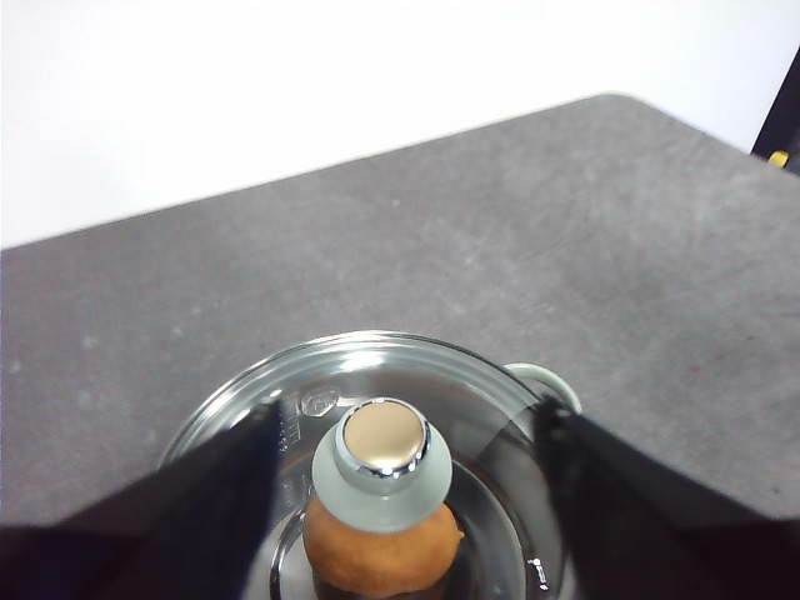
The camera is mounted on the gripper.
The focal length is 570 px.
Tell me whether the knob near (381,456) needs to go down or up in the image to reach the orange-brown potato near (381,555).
down
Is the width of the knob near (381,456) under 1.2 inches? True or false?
false
